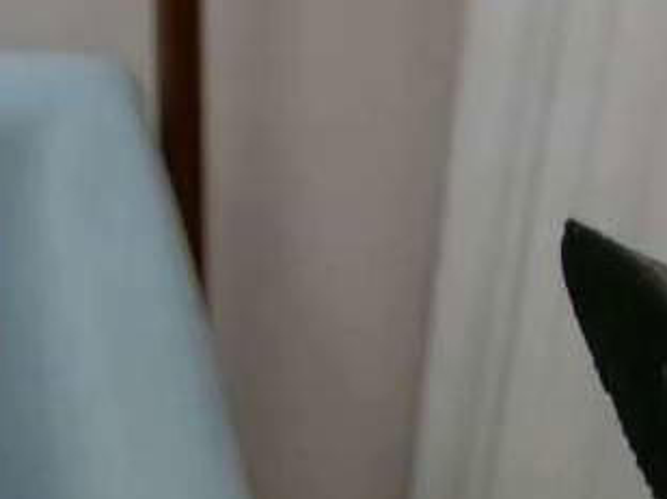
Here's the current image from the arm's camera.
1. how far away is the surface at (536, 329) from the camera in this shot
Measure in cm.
100.2
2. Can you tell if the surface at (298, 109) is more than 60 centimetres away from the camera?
yes
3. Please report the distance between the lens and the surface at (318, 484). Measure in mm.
1080
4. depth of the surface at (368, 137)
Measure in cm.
94.6
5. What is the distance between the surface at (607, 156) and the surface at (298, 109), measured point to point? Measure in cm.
37.5
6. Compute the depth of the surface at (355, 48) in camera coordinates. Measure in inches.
35.5
